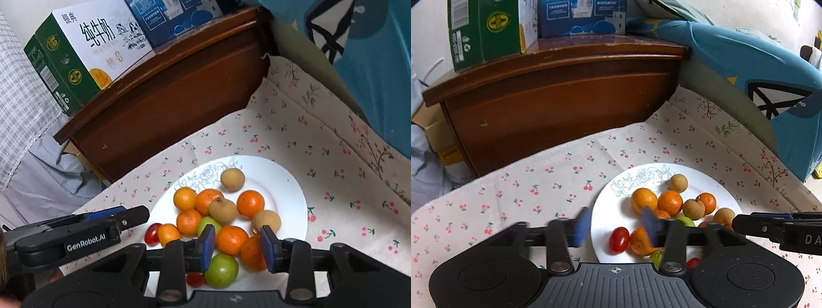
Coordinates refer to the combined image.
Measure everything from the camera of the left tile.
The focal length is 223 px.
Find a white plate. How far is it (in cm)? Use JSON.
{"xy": [292, 186], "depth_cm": 23.4}
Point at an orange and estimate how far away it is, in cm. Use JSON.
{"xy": [231, 239], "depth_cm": 19.9}
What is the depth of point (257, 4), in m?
0.298
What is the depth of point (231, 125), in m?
0.377
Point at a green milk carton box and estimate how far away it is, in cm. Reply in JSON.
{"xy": [74, 57], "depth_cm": 26.9}
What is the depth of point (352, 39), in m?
0.119
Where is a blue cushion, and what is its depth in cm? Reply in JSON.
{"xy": [402, 61], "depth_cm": 8.5}
